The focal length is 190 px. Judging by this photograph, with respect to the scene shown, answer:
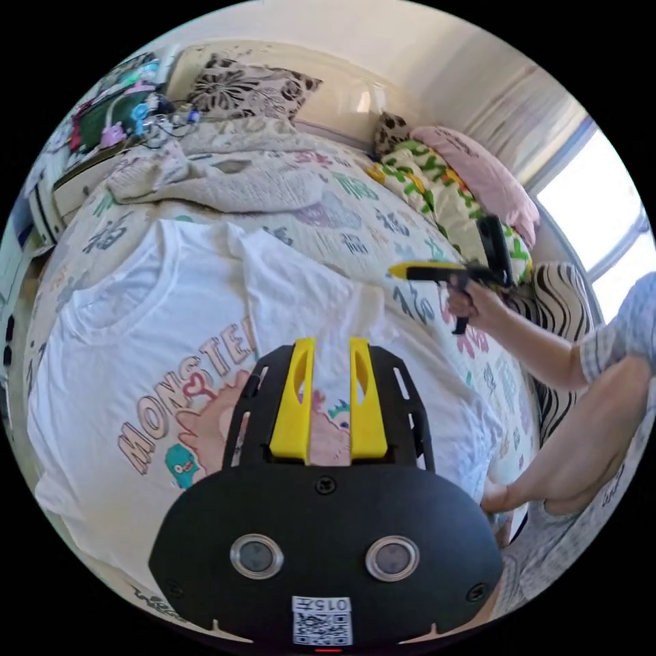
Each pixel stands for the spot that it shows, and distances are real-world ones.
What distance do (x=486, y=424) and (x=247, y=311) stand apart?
1.559ft

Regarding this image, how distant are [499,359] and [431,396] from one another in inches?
14.43

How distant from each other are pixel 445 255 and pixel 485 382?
0.409 m

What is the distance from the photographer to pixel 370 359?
0.101 metres

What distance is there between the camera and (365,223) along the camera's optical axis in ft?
1.319

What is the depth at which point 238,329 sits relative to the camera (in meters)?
0.195

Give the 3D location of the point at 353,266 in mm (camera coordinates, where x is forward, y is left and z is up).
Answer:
(315, -38, 115)

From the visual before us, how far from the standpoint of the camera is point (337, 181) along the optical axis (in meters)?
0.462

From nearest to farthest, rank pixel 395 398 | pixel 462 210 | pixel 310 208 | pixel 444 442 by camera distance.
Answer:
1. pixel 395 398
2. pixel 444 442
3. pixel 310 208
4. pixel 462 210

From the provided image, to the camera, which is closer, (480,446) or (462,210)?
(480,446)

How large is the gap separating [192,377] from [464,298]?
1.142 ft

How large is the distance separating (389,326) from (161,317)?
0.969 feet

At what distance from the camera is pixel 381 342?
259 mm

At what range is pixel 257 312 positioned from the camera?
209mm

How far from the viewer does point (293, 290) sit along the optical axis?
0.232 metres

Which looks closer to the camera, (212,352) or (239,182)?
(212,352)

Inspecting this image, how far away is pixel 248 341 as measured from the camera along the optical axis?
0.640ft

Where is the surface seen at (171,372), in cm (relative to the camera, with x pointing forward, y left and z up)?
(14.7, 15.7, -3.8)

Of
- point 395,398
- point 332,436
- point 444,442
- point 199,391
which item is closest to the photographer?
point 395,398

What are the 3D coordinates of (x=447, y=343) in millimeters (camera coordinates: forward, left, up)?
(327, -221, -18)

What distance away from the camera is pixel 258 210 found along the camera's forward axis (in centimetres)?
27.9

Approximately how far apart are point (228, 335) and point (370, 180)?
748 mm

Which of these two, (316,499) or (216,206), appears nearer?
(316,499)
